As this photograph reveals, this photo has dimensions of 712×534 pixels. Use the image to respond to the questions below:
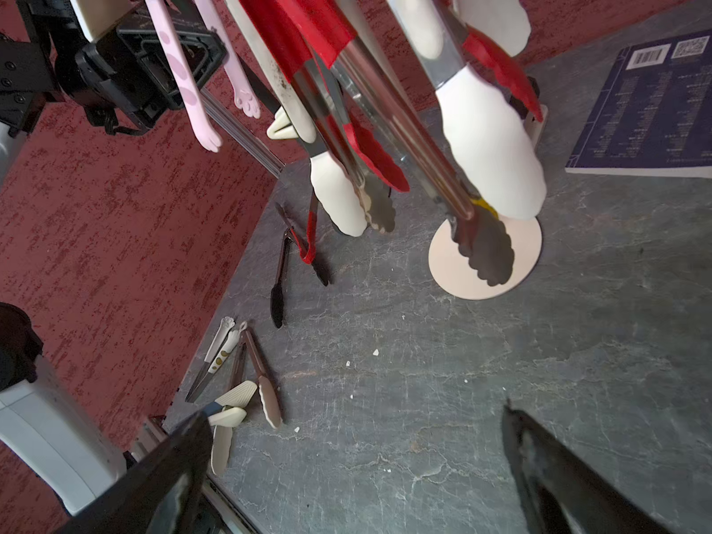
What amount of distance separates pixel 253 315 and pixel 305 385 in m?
0.238

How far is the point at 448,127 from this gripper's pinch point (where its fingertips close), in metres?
0.144

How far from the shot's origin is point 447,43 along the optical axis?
0.460 feet

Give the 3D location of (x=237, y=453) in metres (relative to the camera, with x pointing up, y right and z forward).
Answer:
(-0.282, -0.191, 0.490)

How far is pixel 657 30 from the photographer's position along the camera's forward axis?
0.382m

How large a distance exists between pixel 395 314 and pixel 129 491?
37.8 centimetres

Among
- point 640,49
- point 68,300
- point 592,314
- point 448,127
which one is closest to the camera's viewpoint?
point 448,127

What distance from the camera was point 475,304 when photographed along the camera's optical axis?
36.6cm

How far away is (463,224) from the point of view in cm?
19.8

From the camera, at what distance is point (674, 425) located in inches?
9.14

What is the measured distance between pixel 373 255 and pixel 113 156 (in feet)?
2.081

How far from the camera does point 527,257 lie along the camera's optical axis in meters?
0.349

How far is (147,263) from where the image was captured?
71.9cm

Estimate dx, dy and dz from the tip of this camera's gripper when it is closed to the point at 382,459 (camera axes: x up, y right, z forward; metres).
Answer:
(-0.158, 0.031, 0.254)

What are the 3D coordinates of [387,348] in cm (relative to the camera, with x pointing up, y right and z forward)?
(-10.4, 4.3, 41.2)

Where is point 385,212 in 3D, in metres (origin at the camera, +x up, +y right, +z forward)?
(0.053, 0.031, 0.314)

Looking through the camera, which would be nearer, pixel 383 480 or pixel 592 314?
pixel 592 314

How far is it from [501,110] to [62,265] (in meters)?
0.817

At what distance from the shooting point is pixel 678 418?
0.232 meters

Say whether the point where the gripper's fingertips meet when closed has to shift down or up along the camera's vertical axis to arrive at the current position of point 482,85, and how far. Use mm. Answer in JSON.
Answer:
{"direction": "up", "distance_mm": 132}

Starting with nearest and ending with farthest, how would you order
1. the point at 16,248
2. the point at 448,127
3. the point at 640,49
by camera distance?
1. the point at 448,127
2. the point at 640,49
3. the point at 16,248

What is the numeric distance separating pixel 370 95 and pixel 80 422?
1.502ft

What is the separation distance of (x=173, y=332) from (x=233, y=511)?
1.518 feet

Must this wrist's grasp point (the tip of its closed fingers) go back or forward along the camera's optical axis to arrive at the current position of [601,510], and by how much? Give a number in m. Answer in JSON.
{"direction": "back", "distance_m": 0.032}

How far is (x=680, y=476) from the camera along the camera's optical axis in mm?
220

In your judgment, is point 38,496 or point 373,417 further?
point 38,496

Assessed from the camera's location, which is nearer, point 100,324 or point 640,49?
point 640,49
